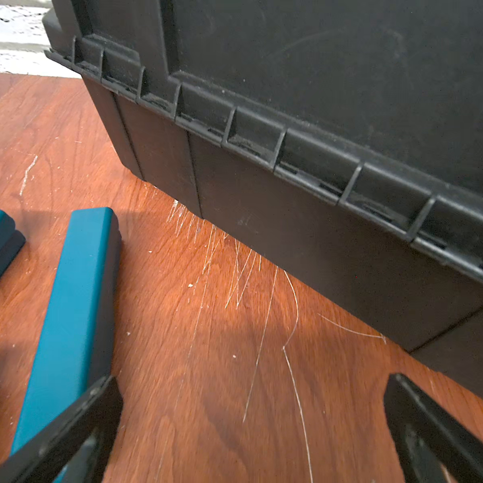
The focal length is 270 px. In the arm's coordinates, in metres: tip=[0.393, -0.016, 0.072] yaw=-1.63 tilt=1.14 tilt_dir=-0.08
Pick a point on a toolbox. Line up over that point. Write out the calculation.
Toolbox: pixel (382, 125)
Spot straight below the gripper: (254, 419)
Offset right in the image ~ 0.037 m
Offset up in the image ~ 0.065 m
Image right, in the arm's axes = (cos(yaw), sin(yaw)) = (cos(-1.63), sin(-1.63)) = (-0.059, -0.998)
Image up, in the arm's axes = (-sin(yaw), cos(yaw)) = (0.998, -0.059)
Move = offset right * image right + offset up * image up = 0.037 * (-0.059, -0.998) + 0.065 * (0.998, -0.059) = (0.063, -0.041) m
New position = tip + move = (0.393, -0.016) + (0.063, -0.041) = (0.456, -0.057) m
Length of the move = sqrt(0.063**2 + (-0.041)**2) = 0.075 m
Lined up already (within 0.02 m)? 0.075 >= 0.02, so no
